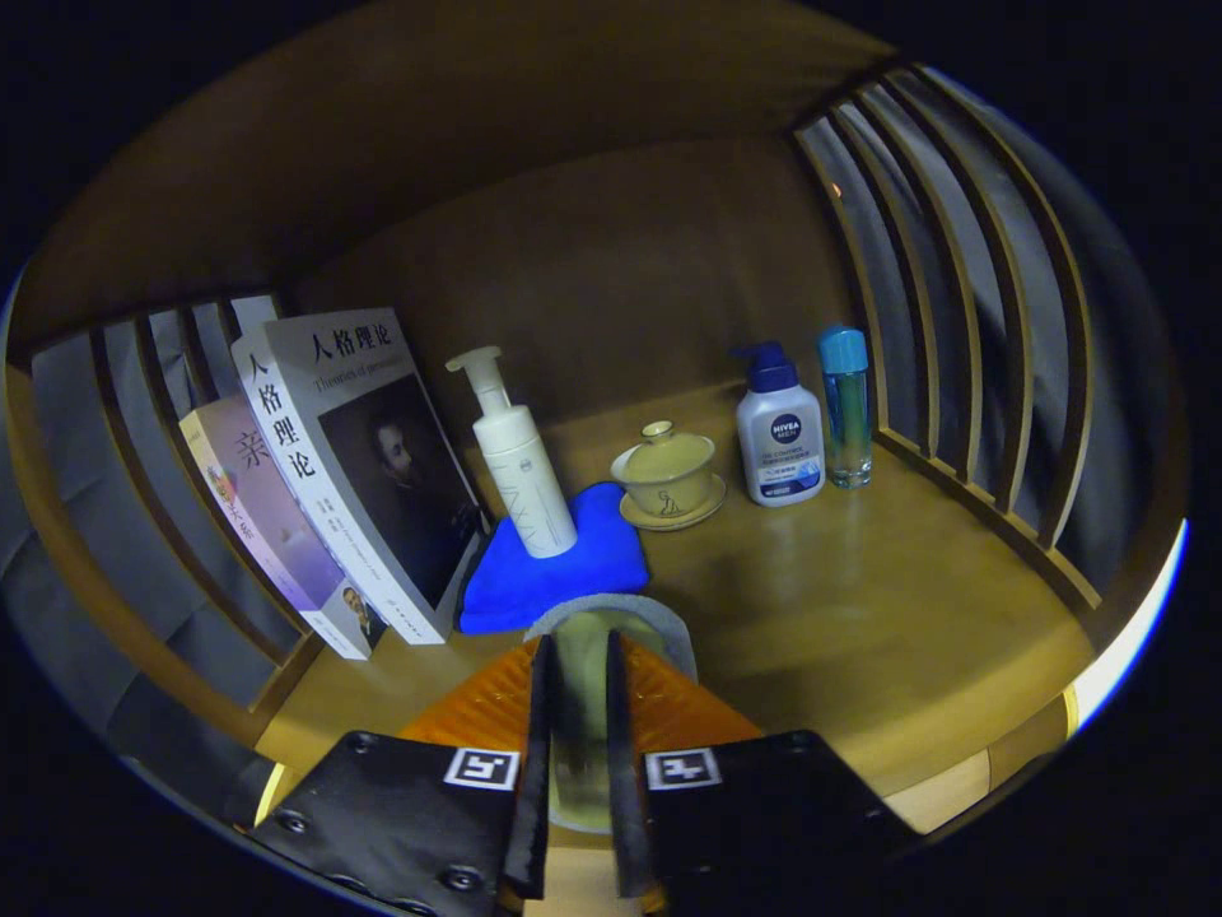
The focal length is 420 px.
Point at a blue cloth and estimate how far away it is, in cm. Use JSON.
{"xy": [518, 587], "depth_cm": 26.3}
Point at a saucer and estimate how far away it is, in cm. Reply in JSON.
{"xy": [654, 524], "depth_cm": 30.3}
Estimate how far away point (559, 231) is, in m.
0.295
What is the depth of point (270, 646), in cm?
22.3
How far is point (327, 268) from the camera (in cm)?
30.9
